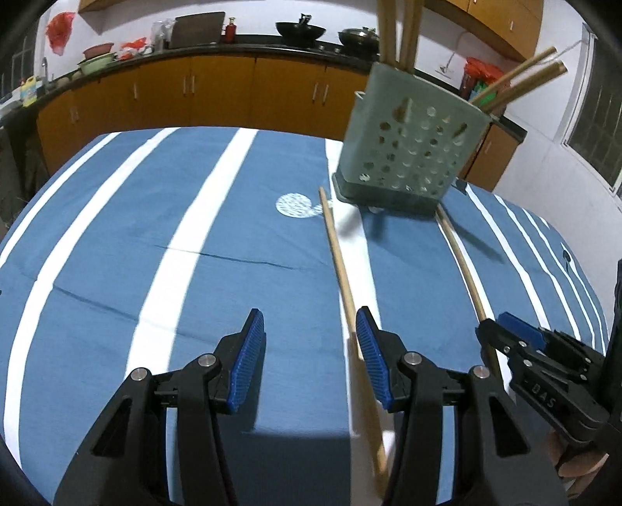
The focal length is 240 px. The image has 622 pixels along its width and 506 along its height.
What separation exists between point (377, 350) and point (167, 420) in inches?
4.53

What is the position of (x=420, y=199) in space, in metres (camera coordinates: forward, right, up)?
(0.248, 0.125, 0.060)

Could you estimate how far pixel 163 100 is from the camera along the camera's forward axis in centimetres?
103.5

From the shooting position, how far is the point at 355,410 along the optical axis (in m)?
0.113

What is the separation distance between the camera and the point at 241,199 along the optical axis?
8.43 inches

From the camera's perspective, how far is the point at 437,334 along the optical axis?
15.7cm

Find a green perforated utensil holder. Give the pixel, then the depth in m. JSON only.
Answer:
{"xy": [408, 152], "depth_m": 0.201}

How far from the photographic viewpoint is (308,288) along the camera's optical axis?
165mm

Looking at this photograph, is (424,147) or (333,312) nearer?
(333,312)

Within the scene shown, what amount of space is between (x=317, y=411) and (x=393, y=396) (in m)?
0.067

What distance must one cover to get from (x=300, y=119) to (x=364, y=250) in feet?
4.242

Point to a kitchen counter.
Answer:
[194,51]

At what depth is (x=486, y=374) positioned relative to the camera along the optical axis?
0.197 feet

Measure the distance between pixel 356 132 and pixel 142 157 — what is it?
0.262m

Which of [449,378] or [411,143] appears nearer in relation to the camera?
[449,378]

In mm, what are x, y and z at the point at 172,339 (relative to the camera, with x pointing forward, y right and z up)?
(120, -82, -52)

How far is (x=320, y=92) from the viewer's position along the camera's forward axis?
1108 mm

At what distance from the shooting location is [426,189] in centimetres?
23.8

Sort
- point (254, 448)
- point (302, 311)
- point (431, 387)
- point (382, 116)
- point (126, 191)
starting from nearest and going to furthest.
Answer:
point (431, 387) → point (254, 448) → point (302, 311) → point (382, 116) → point (126, 191)
